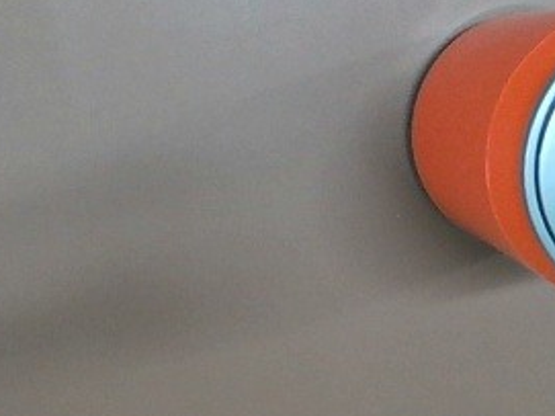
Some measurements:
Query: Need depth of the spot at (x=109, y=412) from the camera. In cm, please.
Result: ~65.9 centimetres.
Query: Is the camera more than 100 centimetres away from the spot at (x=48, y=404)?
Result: No.
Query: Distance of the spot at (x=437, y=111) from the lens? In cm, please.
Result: ~57.0 centimetres.
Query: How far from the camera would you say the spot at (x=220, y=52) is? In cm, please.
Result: ~60.7 centimetres.
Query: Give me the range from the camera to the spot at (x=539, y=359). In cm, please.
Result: ~68.7 centimetres.
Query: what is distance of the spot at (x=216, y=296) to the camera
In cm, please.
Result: ~64.8 centimetres.
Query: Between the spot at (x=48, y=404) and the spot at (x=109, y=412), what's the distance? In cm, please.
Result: ~5.1 centimetres.
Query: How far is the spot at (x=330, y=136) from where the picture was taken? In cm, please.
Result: ~62.9 centimetres.
